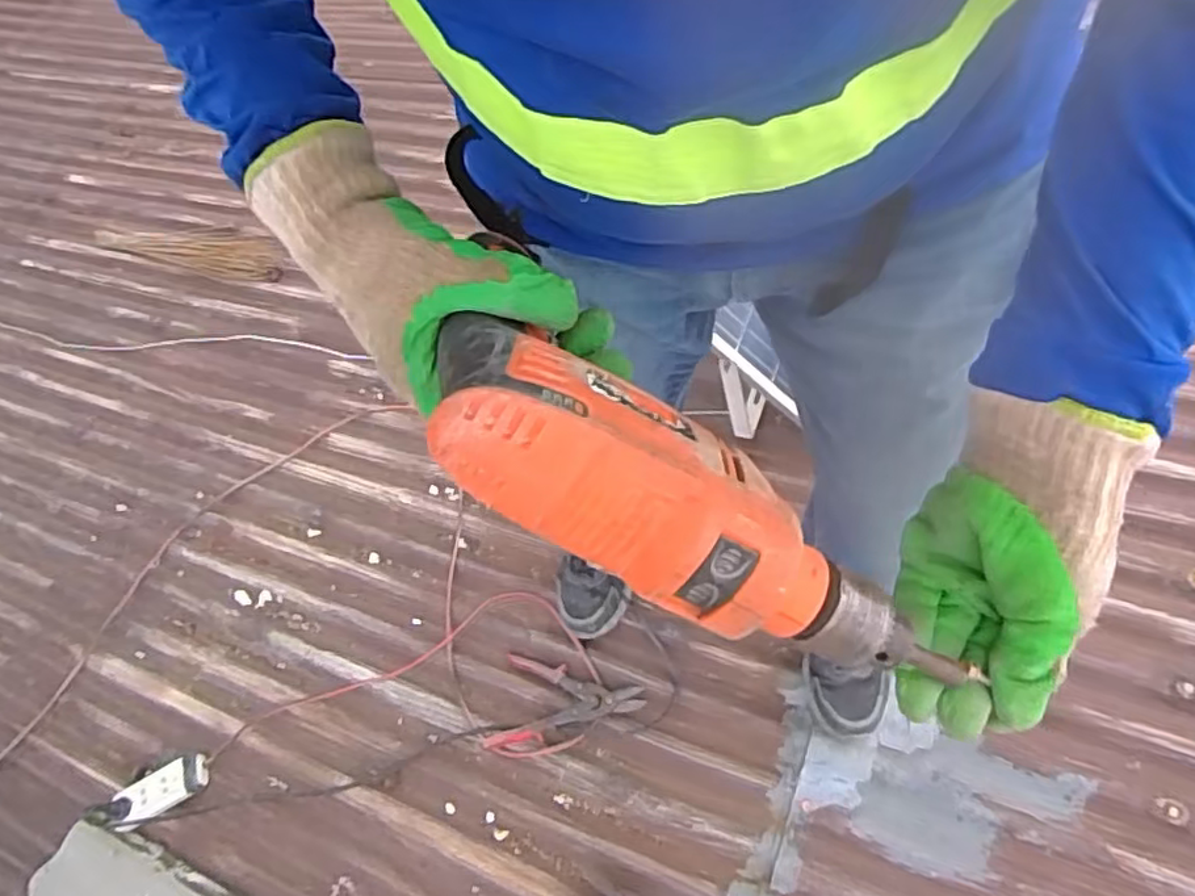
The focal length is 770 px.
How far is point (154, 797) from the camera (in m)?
1.205
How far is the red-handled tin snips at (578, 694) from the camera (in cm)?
114.5
